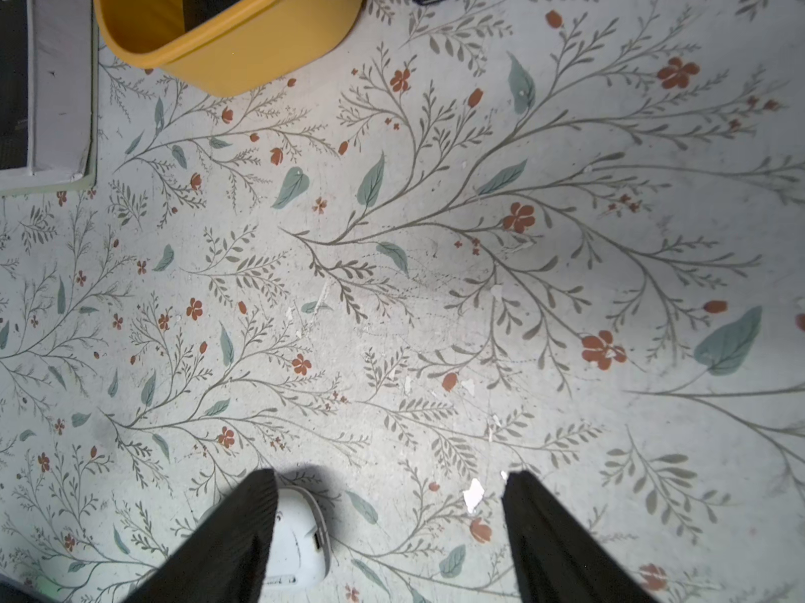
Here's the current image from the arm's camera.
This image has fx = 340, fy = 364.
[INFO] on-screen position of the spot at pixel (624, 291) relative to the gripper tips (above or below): above
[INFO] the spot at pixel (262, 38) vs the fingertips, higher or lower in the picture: higher
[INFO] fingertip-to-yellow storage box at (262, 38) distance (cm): 22.4
